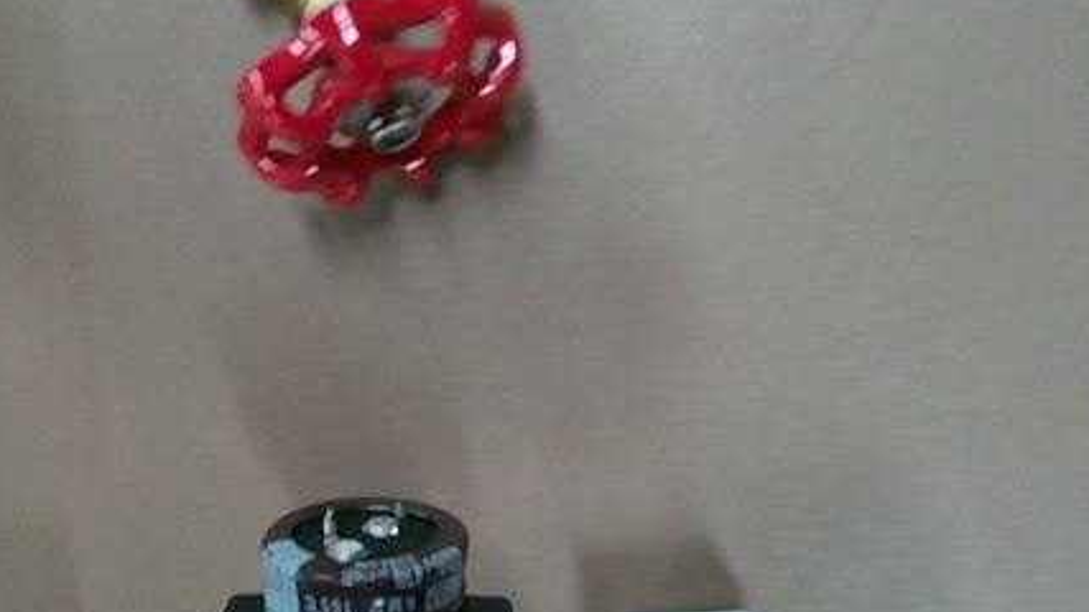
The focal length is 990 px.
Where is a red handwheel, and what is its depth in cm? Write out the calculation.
Position in the image: (396, 75)
Edge pixels: (240, 126), (522, 56)
Apparent size = sqrt((522 - 240)^2 + (126 - 56)^2) = 291 px
True size: about 4.9 cm
Depth = focal length * true size / apparent size = 990 * 4.9 / 291 = 16.7 cm
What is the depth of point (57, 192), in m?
0.216
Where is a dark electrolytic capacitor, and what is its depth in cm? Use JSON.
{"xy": [365, 572], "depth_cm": 13.0}
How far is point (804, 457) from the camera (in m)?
0.185
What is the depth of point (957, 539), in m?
0.180
